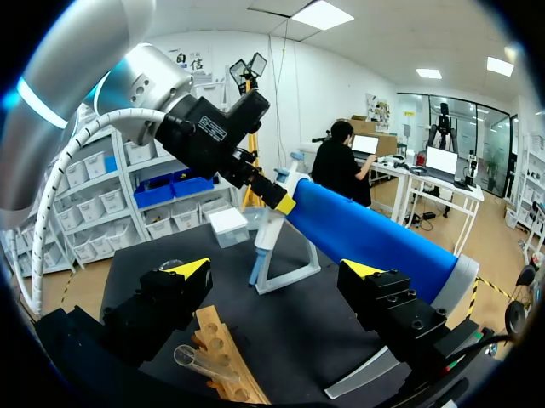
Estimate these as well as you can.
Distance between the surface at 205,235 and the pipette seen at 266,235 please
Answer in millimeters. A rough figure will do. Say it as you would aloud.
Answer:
Four hundred twenty-four millimetres.
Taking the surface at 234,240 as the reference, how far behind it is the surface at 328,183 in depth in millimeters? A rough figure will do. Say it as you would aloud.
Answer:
One thousand nineteen millimetres.
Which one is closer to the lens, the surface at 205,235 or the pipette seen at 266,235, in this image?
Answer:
The pipette seen at 266,235.
